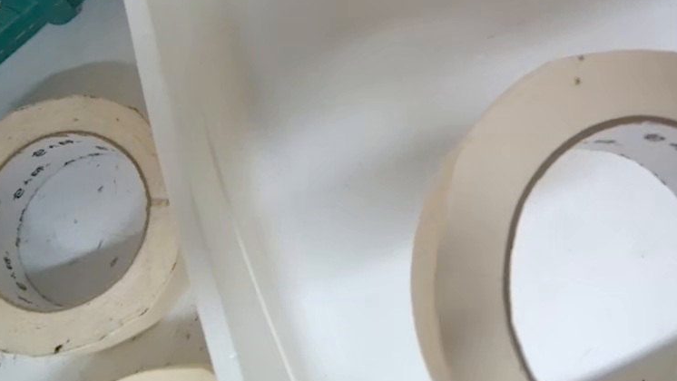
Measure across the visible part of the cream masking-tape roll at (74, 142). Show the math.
Real size ≈ 11.4 cm
Edges: (24, 108), (78, 352)
Apparent size = √((78 - 24)² + (352 - 108)²) = 250 px
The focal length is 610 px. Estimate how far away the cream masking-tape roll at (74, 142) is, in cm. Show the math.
Depth = focal length · real size / apparent size = 610 · 11.4 / 250 = 27.8 cm
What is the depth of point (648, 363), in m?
0.32
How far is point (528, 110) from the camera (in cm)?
15.2
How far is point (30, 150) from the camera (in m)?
0.30
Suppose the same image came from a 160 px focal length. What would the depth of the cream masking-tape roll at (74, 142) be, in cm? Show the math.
Depth = focal length · real size / apparent size = 160 · 11.4 / 250 = 7.3 cm
